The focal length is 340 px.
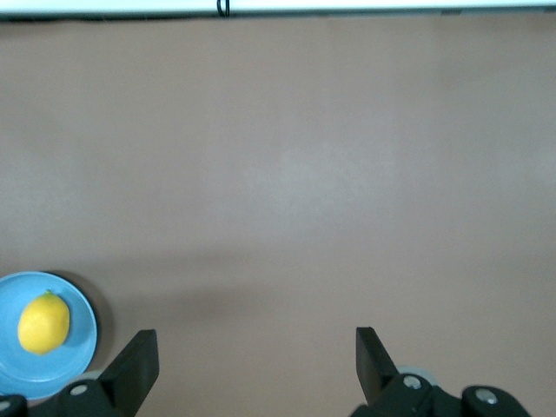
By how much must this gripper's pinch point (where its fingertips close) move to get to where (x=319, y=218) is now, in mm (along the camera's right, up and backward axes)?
(78, 45, -411)

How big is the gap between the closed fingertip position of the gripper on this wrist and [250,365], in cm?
45.2

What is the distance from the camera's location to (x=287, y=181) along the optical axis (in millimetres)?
572

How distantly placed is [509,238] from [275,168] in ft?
1.424

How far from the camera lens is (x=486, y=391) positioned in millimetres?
96

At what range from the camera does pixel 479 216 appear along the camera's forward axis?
0.591m

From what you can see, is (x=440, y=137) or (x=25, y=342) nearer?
(x=25, y=342)

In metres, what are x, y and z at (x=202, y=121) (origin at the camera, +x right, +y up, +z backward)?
(-0.130, 0.149, -0.565)

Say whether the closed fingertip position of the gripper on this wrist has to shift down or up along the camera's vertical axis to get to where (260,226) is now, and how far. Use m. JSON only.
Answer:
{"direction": "up", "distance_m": 0.032}

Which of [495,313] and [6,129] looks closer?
[6,129]

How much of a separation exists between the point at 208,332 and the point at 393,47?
58.5 cm

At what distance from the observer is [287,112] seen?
573mm

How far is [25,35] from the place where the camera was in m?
0.549

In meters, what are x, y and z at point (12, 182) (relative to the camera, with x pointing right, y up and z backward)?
(-0.439, 0.044, -0.546)

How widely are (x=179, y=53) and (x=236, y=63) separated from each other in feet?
0.320

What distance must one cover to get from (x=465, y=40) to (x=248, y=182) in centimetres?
46.1

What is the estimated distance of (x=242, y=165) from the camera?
0.568 metres

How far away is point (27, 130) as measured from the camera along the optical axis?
1.798 feet

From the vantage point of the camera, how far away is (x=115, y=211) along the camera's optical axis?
1.822 ft

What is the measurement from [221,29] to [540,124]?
0.589 m

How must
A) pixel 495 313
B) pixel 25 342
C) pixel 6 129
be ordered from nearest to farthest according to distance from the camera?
pixel 25 342
pixel 6 129
pixel 495 313

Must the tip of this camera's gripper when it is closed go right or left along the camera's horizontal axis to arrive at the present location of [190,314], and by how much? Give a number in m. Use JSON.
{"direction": "left", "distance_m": 0.139}

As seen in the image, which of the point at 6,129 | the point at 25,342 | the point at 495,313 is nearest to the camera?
the point at 25,342

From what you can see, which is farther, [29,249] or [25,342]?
[29,249]

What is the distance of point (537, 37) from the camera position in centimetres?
60.0

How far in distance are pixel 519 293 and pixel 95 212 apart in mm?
748

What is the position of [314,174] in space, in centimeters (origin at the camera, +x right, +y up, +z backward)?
(5.8, 6.1, -57.5)
